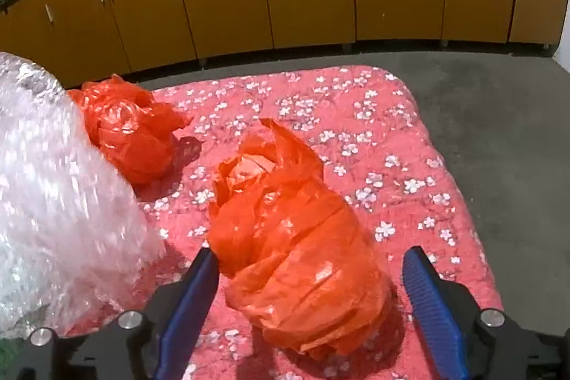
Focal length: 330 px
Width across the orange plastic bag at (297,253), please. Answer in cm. 5.0cm
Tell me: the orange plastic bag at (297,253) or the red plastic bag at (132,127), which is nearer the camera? the orange plastic bag
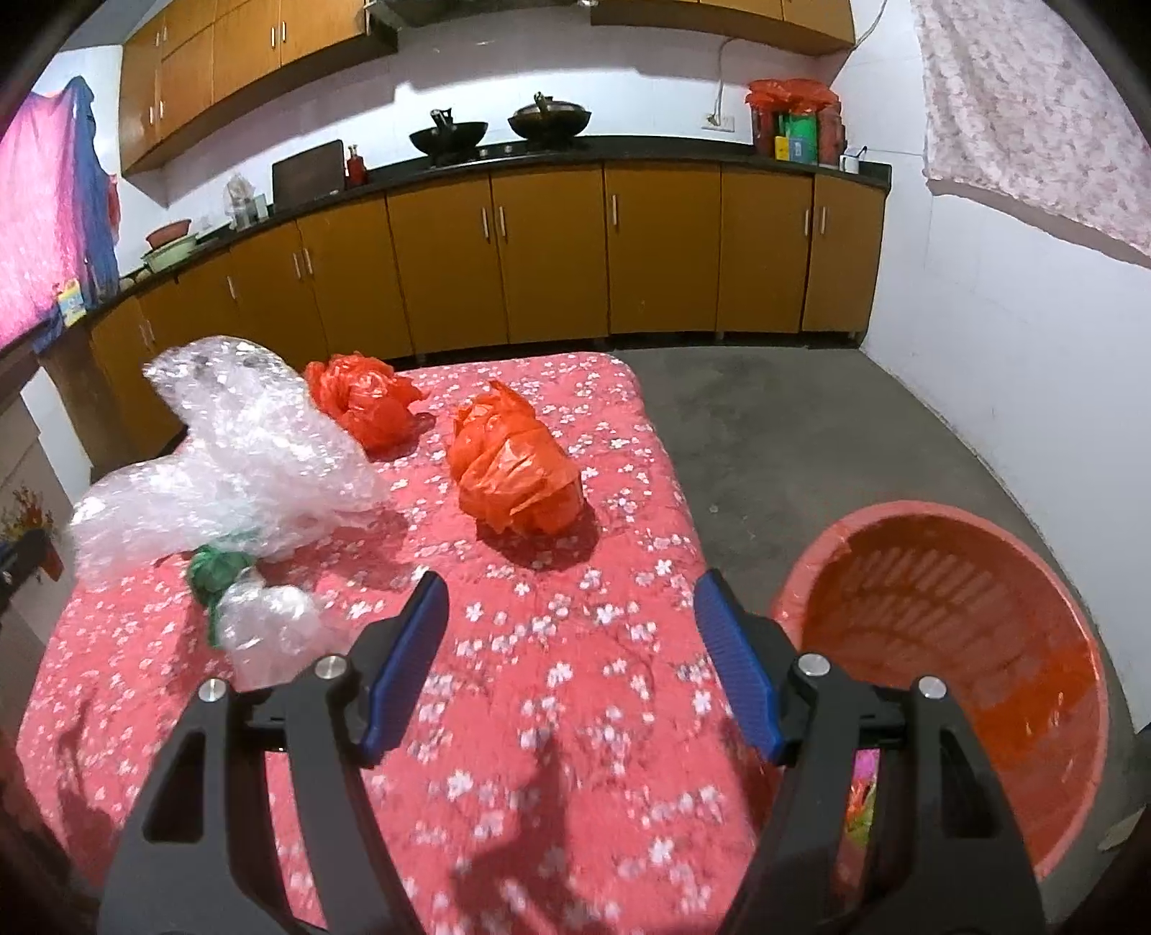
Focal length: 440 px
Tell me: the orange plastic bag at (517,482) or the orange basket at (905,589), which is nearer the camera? the orange plastic bag
